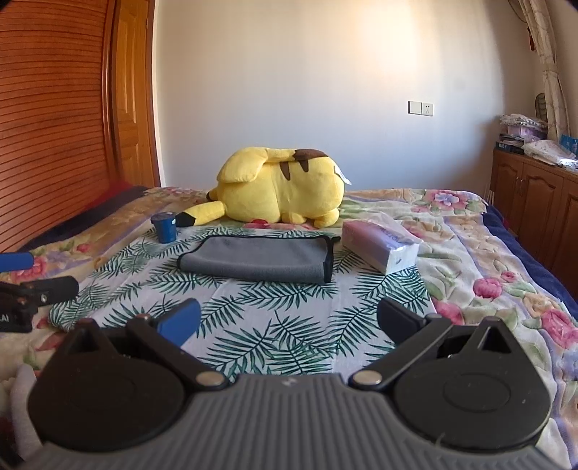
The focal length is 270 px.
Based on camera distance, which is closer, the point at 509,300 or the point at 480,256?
the point at 509,300

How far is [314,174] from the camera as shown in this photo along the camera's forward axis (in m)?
0.742

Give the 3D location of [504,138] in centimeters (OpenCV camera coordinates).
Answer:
(143.4, -66.6, 127.5)

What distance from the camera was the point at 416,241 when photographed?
1.549 ft

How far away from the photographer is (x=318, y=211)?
0.765 m

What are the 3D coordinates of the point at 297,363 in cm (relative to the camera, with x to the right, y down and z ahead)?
(0.8, 15.2, 29.8)

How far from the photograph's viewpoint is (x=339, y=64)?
143.7cm

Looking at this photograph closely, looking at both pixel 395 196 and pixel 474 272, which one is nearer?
pixel 474 272

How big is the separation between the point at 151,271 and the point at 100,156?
2.321ft

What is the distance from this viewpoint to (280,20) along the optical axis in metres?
1.358

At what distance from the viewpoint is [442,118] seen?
142.8 centimetres

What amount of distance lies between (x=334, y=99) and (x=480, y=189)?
1.201 metres

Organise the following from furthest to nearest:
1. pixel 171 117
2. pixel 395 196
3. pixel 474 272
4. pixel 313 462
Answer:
pixel 171 117 > pixel 395 196 > pixel 474 272 > pixel 313 462

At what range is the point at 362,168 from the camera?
169.3 cm

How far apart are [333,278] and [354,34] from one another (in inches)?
65.15

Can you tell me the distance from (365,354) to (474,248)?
0.507 meters

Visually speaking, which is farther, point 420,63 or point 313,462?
point 420,63

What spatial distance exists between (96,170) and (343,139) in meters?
1.424

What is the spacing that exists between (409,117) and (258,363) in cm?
170.7

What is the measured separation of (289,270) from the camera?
46.9cm

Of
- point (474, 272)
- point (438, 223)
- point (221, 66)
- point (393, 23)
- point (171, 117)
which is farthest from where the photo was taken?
point (171, 117)

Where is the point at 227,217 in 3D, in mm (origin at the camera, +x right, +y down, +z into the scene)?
(-195, -62, 813)

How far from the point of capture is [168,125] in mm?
1813
